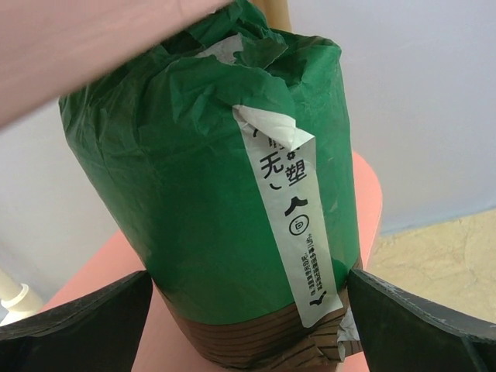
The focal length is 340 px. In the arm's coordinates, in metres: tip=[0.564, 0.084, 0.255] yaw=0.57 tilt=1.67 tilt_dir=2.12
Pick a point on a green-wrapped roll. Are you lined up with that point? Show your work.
Green-wrapped roll: at (207, 178)
Where the gripper would land, going straight down: (248, 273)
Gap right in the image ≈ 0.005 m (measured in the arm's xy plane; from this camera angle, the point appears left of the landing spot)
Gap up in the image ≈ -0.025 m (measured in the arm's xy plane; from this camera angle, the point appears above the landing spot)
Image right, in the arm's axes = (cos(yaw), sin(yaw)) = (cos(0.57), sin(0.57)) = (0.842, 0.540)
Image up, in the arm's axes = (-sin(yaw), cos(yaw)) = (-0.540, 0.842)
Move = gap right × image right + gap up × image up = 0.005 × (0.842, 0.540) + (-0.025) × (-0.540, 0.842) = (0.018, -0.018) m
New position = tip + move = (0.564, 0.084) + (0.018, -0.018) = (0.582, 0.066) m
Distance to move = √(0.018² + (-0.018)²) = 0.025 m
Lined up (within 0.02 m)? 0.025 ≥ 0.02, so no
